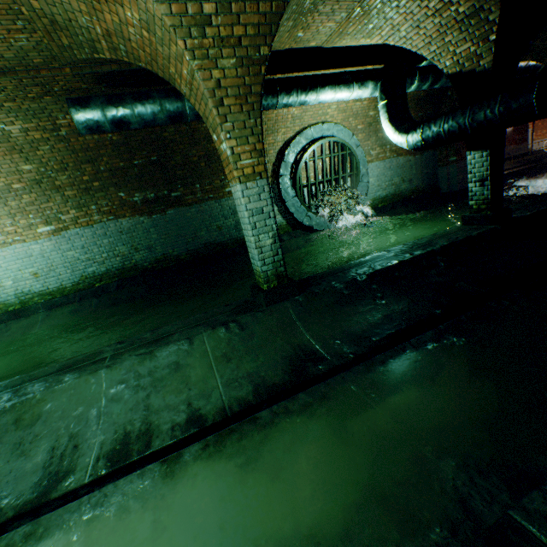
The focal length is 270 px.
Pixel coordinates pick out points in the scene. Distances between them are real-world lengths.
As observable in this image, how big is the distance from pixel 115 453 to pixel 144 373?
940 millimetres

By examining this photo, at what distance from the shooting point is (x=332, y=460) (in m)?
2.13

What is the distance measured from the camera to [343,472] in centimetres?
202

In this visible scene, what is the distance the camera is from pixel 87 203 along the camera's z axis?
286 inches

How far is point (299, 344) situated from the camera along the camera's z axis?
3492mm

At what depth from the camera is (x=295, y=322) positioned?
12.6 ft

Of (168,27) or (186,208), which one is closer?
(168,27)

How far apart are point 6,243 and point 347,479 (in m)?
9.01

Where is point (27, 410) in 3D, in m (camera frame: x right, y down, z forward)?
(-2.72, 1.52, 3.03)

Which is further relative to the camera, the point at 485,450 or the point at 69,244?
the point at 69,244

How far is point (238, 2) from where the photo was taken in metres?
2.89

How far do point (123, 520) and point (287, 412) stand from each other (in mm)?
1497

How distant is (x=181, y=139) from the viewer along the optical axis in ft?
24.3

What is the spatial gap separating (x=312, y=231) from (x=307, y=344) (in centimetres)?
677

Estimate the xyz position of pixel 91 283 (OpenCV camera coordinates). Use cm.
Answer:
(-511, 28, 770)

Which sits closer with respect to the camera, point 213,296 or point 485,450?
point 485,450

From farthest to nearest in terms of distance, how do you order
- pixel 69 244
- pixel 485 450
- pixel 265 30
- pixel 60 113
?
pixel 69 244, pixel 60 113, pixel 265 30, pixel 485 450

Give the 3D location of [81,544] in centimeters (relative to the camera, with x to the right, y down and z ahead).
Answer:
(-137, 193, 195)

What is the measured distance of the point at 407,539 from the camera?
1579mm

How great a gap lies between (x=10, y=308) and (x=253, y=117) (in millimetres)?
8085

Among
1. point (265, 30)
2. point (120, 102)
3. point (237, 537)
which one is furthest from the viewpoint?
point (120, 102)

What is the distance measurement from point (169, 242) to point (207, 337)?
5.35 metres

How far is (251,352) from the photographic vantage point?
347cm
